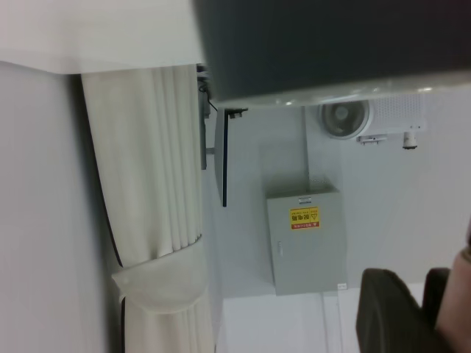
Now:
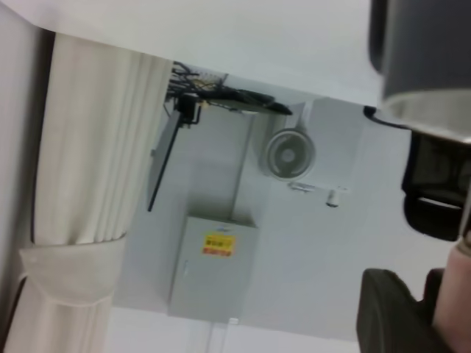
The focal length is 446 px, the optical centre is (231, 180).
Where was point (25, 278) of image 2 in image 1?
[124, 299]
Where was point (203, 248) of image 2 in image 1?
[291, 225]
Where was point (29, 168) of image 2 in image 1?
[98, 201]
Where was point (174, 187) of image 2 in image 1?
[246, 175]
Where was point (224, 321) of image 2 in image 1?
[332, 288]
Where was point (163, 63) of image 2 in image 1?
[185, 69]
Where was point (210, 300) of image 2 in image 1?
[313, 273]
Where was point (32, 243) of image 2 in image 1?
[121, 266]
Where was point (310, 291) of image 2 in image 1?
[412, 239]
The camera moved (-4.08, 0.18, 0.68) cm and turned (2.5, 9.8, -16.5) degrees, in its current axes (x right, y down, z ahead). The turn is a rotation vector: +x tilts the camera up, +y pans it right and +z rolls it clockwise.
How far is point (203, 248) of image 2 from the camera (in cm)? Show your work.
Same point in image 1: (291, 225)
Lens distortion: small
With the camera's turn undone = (291, 225) rotated by (-2.5, -9.8, 16.5) degrees = (197, 249)
Disparity in x = 197 - 203 = -6 px, too small to triangulate
Depth by eye ≈ 300.5 cm
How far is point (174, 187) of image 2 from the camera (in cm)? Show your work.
Same point in image 1: (246, 175)
Lens distortion: small
With the camera's turn undone = (246, 175) rotated by (-2.5, -9.8, 16.5) degrees = (168, 188)
Disparity in x = 168 - 174 = -6 px, too small to triangulate
Depth by eye ≈ 298.0 cm
